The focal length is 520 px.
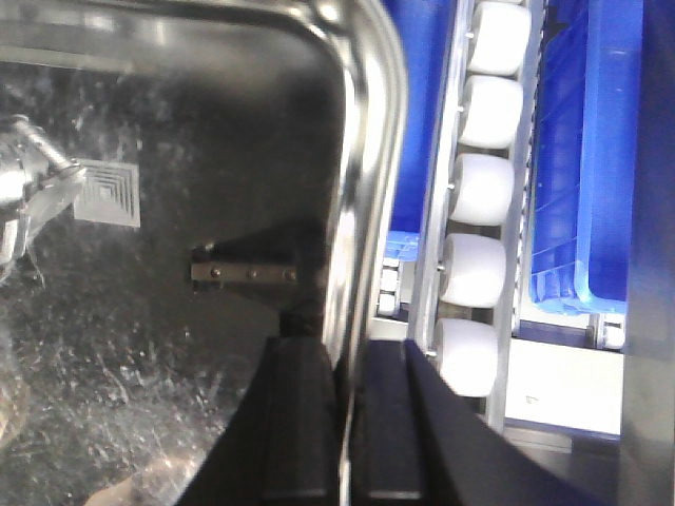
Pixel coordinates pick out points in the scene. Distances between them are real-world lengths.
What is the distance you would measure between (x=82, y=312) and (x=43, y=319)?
15 millimetres

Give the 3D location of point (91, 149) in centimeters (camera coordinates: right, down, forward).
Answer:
(-8.2, -2.9, 17.5)

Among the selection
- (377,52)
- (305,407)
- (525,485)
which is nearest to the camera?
(525,485)

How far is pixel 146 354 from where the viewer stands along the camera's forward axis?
0.608 feet

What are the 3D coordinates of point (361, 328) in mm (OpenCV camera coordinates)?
(6, 22, 122)

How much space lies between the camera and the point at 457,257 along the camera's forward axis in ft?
0.79

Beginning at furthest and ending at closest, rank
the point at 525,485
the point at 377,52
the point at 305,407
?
the point at 377,52 → the point at 305,407 → the point at 525,485

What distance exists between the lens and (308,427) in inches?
3.32

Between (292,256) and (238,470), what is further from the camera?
(292,256)

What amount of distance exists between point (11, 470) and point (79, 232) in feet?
0.31

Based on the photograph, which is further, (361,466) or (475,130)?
(475,130)

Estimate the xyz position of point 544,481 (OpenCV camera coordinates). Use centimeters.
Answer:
(2.7, 3.2, 6.9)

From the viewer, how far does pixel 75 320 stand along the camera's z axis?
0.614 feet

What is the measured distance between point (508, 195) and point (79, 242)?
0.640 ft

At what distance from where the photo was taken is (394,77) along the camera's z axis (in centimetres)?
14.2

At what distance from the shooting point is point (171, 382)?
185mm

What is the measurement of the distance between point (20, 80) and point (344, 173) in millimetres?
111

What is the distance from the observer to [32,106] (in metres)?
0.17

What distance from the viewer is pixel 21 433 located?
195 millimetres

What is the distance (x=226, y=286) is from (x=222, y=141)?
0.158 feet

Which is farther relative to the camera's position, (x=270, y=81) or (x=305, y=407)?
(x=270, y=81)

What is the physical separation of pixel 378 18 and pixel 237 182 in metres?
0.07

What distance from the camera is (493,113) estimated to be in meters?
0.26
